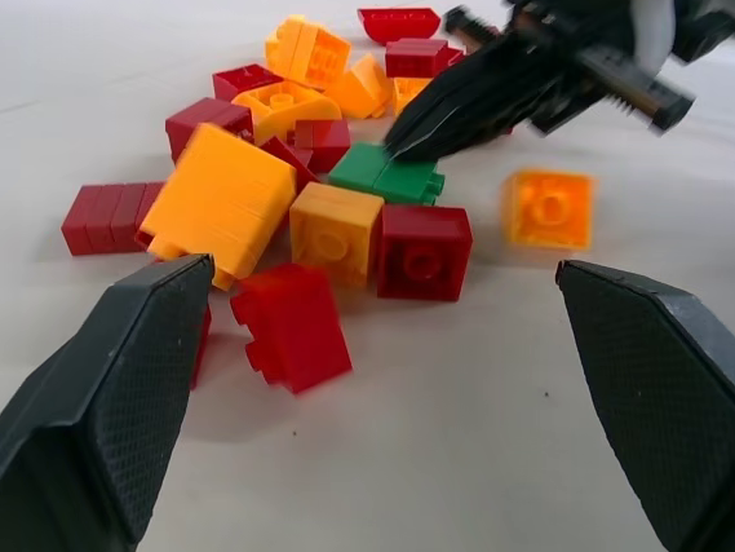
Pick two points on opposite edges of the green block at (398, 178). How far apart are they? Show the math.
Physical size ~ 4.3 cm
Edges: (341, 159), (441, 192)
Size in the image = sqrt((441 - 341)**2 + (192 - 159)**2) = 105 px
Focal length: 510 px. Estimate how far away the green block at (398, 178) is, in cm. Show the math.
Depth = focal length * physical size / size in the image = 510 * 4.3 / 105 = 20.9 cm
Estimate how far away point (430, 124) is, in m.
0.20
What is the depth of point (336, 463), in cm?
14.1
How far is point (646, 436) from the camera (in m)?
0.07
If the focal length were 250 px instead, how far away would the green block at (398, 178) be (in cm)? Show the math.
Depth = focal length * physical size / size in the image = 250 * 4.3 / 105 = 10.2 cm
